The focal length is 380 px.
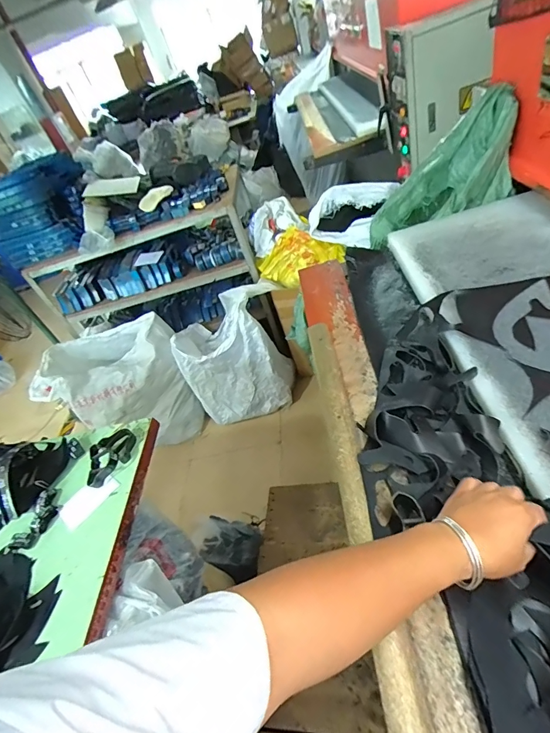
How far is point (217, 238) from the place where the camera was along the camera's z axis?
203.8 cm

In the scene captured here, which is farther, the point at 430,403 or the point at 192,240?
the point at 192,240

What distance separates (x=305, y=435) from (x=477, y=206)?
4.200 ft

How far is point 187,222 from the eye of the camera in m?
1.666

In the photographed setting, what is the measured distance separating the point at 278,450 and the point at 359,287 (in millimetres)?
1216

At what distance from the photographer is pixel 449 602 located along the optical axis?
41.7cm

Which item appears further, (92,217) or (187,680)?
(92,217)

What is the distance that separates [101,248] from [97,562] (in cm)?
122.4

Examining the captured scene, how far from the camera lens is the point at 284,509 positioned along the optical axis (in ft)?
4.942

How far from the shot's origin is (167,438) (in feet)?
6.216

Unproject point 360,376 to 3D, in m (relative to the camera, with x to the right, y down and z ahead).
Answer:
(0.157, 0.019, 0.698)

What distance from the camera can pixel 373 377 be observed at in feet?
2.242

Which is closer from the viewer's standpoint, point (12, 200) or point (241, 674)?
point (241, 674)

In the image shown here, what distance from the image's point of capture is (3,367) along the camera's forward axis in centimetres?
223.5

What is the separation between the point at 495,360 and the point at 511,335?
0.065 metres

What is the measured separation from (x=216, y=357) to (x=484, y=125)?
1304 millimetres

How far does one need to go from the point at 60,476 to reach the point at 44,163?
1121mm

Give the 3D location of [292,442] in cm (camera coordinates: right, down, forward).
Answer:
(8.7, 38.4, 193.2)

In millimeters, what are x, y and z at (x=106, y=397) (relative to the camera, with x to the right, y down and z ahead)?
(-745, 139, 1691)

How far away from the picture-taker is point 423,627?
16.25 inches

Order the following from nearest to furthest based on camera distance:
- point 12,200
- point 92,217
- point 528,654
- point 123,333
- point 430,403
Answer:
point 528,654
point 430,403
point 12,200
point 92,217
point 123,333

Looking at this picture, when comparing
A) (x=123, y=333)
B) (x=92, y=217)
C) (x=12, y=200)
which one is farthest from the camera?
(x=123, y=333)

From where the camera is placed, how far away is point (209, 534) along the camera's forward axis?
1.461m
